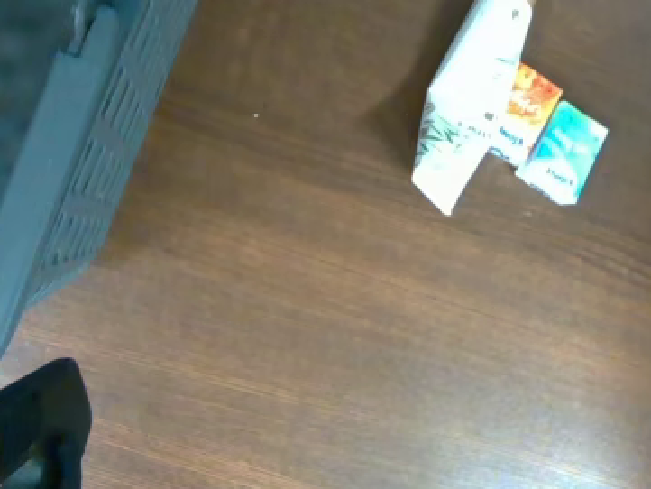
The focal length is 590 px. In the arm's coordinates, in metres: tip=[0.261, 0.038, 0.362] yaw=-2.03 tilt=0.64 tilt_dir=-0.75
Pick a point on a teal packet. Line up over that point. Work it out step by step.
Teal packet: at (556, 168)
Spot straight below the gripper: (279, 295)
Offset right in the image ≈ 0.223 m
Offset up in the image ≈ 0.105 m
Image right, in the arm's axes = (cos(yaw), sin(yaw)) = (cos(-2.03), sin(-2.03)) = (-0.443, -0.896)
Image up, in the arm's axes = (-sin(yaw), cos(yaw)) = (0.896, -0.443)
Move = offset right * image right + offset up * image up = 0.223 * (-0.443, -0.896) + 0.105 * (0.896, -0.443) = (-0.005, -0.246) m
Target = tip + move = (0.261, 0.038) + (-0.005, -0.246) = (0.256, -0.208) m
Distance to move = sqrt((-0.005)^2 + (-0.246)^2) = 0.246 m
Lined up before the move (within 0.02 m)? 0.246 >= 0.02, so no
